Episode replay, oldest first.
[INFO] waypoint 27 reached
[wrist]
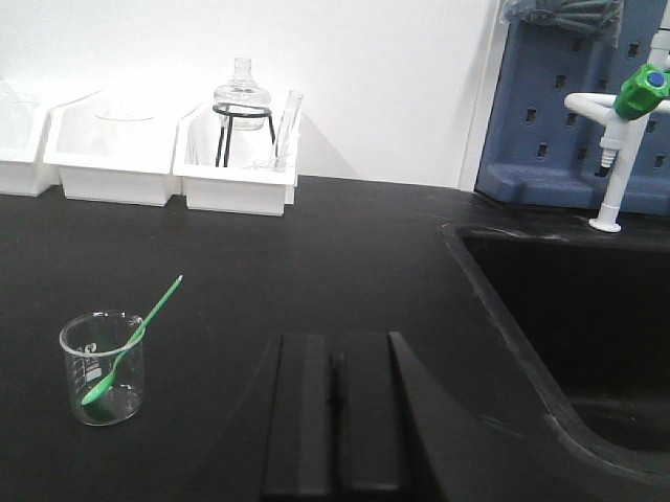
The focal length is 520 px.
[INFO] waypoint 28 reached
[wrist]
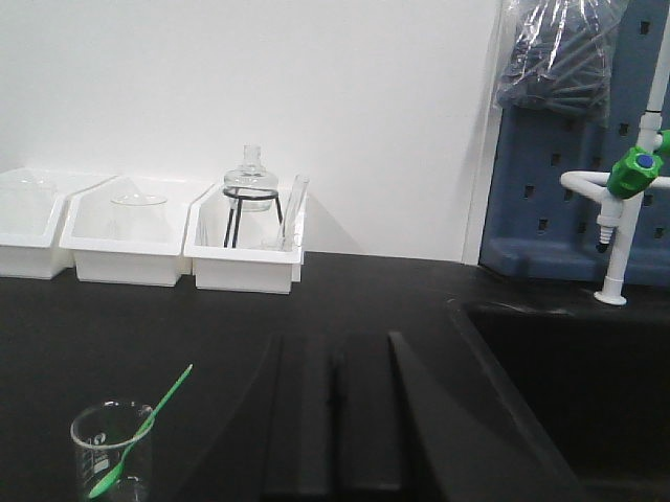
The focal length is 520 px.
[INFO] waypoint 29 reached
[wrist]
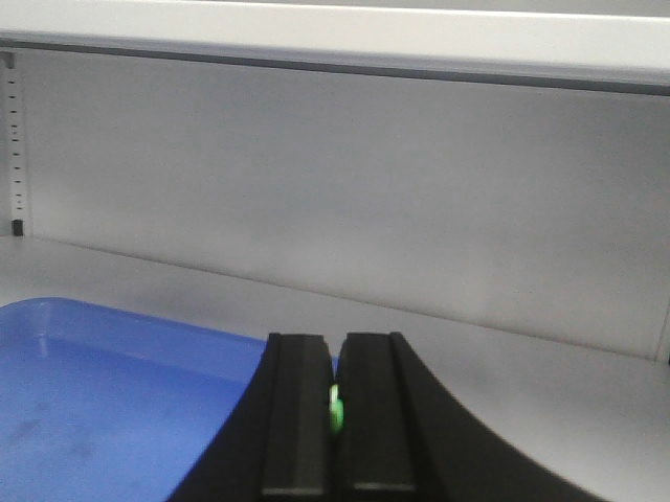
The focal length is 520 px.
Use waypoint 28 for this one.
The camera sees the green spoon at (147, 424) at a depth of 342 mm.
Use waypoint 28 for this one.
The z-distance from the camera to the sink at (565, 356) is 752 mm.
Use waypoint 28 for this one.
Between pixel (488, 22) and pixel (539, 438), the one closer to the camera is pixel (539, 438).
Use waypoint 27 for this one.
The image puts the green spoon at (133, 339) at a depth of 334 mm.
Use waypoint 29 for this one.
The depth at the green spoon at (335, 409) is 95 mm.
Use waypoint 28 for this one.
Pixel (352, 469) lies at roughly 74 mm from the camera.
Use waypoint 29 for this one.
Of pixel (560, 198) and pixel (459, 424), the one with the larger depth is pixel (560, 198).
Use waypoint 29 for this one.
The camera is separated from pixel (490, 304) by 589 mm.
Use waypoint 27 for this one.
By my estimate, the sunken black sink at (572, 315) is 783 mm from the camera.
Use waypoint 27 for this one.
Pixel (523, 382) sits 424 mm from the camera.
